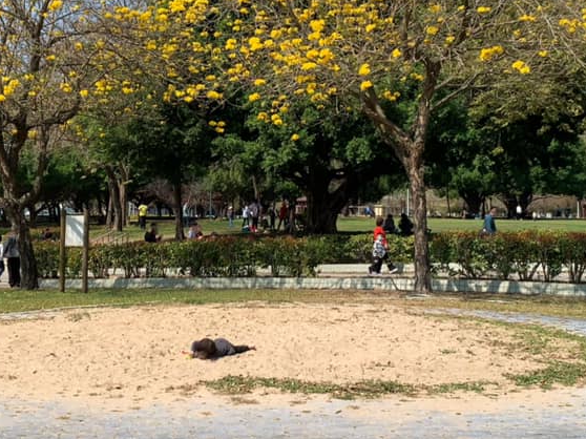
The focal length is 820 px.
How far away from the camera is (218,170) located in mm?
26710

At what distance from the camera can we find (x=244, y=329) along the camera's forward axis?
32.4 feet

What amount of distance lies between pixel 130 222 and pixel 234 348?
58.3 meters

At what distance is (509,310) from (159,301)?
5.99 m

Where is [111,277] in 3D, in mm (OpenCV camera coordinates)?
(-4437, 1417, 20322)

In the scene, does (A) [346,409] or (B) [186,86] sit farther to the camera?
(B) [186,86]

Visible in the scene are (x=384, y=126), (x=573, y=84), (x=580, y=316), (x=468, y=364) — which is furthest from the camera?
(x=573, y=84)

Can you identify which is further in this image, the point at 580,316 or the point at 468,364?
the point at 580,316

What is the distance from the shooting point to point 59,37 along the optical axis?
15.8 meters

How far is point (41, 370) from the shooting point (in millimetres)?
8325

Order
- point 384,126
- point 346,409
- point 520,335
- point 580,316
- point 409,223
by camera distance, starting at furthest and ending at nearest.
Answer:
point 409,223
point 384,126
point 580,316
point 520,335
point 346,409

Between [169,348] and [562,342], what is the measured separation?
465 cm

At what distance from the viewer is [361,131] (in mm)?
23534

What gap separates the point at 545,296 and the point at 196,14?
8.94 metres

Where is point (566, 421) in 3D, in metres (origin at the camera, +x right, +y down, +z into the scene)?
(2.11, 1.55, 6.49)

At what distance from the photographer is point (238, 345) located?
9.16 metres

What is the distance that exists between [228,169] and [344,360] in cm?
1765

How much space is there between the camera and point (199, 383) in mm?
7820

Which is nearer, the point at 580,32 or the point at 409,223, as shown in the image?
the point at 580,32

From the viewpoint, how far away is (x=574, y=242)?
1696 centimetres

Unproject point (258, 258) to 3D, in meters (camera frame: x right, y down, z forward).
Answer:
(-0.78, 0.89, 18.89)

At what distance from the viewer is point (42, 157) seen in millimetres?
18302

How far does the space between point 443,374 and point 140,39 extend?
10376 millimetres
